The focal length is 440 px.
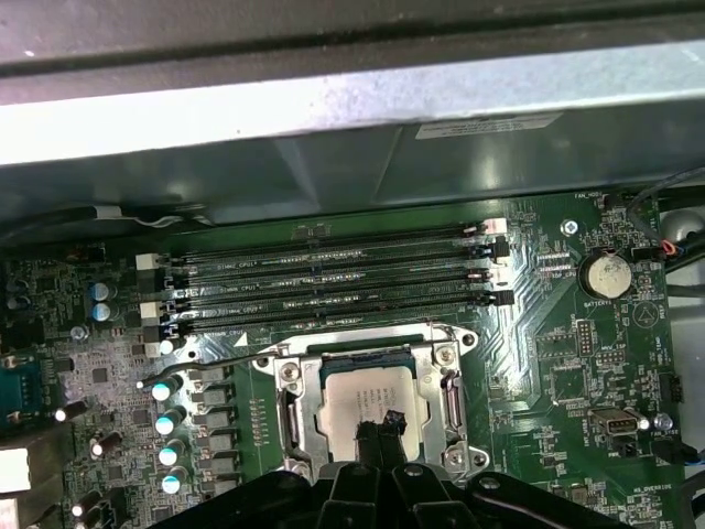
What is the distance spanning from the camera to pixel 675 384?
199 millimetres

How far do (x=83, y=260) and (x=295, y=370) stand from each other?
0.11 m

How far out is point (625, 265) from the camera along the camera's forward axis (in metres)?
0.20

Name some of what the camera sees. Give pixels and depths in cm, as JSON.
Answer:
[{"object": "case wall", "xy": [332, 105], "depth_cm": 5.1}]

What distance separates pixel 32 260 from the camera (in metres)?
0.20

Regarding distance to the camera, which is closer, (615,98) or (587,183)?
(615,98)

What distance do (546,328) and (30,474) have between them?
0.23 metres

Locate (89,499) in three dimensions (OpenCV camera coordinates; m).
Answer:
(-0.117, 0.103, 0.194)

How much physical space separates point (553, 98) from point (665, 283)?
0.20 meters

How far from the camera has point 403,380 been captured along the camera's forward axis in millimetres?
194

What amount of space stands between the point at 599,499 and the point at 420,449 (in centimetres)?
9.2

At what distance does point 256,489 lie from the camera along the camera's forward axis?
10.0cm

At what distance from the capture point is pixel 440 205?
194mm

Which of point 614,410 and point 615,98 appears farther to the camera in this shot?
point 614,410

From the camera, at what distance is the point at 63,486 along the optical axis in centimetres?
19.9

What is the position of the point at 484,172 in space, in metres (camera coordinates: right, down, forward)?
(0.044, -0.033, 0.146)

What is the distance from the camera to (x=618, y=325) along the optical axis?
204 mm
